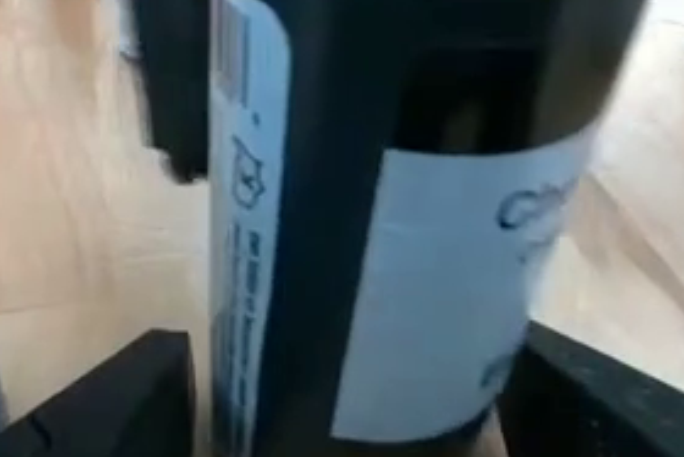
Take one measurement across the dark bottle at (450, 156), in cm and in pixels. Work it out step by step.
Physical size ≈ 3.3 cm
Edges: (208, 156), (589, 156)
Apparent size = 589 − 208 = 381 px
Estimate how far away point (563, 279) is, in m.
0.13
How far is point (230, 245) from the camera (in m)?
0.07
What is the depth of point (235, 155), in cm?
6.9
